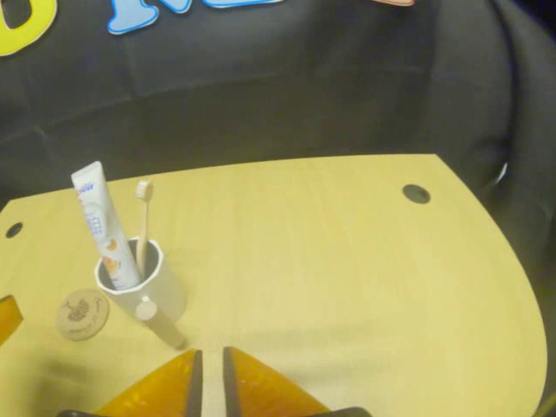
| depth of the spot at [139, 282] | 252 millimeters |
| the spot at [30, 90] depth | 400 millimeters |
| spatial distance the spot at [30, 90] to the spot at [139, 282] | 606 millimeters |
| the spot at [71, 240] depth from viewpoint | 406 millimeters |
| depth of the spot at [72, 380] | 208 millimeters |
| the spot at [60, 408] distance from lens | 170 millimeters |
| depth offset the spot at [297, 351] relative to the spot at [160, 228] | -162 millimeters |
